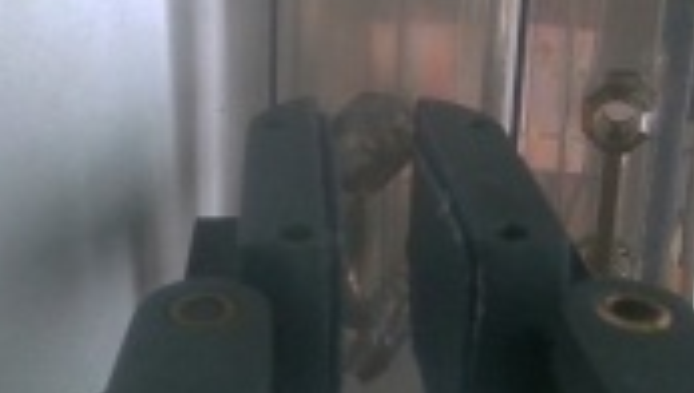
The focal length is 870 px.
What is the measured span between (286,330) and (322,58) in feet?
0.194

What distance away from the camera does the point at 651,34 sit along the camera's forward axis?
12.2cm

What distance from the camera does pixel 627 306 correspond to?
7.1cm

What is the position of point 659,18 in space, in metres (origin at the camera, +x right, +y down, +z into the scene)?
(0.043, -0.025, 0.121)

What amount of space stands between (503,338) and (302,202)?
2.1cm

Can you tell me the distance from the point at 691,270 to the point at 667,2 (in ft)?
0.120

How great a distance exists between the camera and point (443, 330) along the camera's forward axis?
84mm

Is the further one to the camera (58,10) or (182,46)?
(182,46)

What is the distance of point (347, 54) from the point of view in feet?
0.405

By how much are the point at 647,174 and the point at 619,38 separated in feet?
0.064

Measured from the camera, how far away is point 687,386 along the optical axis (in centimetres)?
6.3

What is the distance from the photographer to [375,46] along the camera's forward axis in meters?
0.122

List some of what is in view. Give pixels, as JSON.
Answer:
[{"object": "drawer knob", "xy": [367, 222]}]

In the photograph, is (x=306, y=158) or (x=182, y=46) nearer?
(x=306, y=158)

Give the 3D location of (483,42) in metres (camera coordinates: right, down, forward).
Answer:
(0.018, -0.021, 0.117)

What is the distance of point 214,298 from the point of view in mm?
69

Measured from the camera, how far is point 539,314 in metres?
0.076
